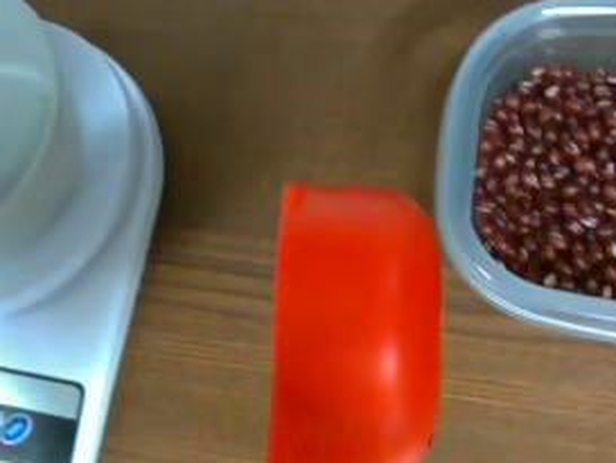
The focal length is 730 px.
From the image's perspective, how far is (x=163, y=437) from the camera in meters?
0.310

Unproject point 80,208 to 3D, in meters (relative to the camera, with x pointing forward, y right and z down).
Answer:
(0.306, -0.096, -0.009)

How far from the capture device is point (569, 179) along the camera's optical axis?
0.272m

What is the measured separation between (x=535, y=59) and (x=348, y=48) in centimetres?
10.7

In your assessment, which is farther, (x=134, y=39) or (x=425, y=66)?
(x=134, y=39)

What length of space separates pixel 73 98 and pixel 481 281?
0.635 ft

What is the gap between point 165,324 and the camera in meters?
0.327

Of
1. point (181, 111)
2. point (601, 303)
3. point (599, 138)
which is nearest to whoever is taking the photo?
point (601, 303)

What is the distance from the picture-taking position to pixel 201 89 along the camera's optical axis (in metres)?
0.366

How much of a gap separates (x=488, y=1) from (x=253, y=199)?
146 mm

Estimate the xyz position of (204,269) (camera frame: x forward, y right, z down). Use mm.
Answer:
(333, -48, 18)

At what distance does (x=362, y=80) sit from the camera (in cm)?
35.5

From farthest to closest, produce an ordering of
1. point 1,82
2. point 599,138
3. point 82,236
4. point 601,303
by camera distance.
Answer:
point 1,82 → point 82,236 → point 599,138 → point 601,303

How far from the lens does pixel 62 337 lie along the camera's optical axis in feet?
1.011

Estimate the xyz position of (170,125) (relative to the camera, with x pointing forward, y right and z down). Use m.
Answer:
(0.362, -0.068, -0.051)

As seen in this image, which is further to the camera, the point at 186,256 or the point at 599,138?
the point at 186,256

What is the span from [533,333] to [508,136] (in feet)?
0.270

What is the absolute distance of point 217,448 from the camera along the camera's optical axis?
1.001 ft

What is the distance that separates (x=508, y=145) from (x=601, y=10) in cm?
5.4

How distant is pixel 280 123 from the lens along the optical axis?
1.159 feet

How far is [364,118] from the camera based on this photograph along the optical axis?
347 mm

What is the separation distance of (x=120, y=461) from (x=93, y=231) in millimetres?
100

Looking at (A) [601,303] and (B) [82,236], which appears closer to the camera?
(A) [601,303]
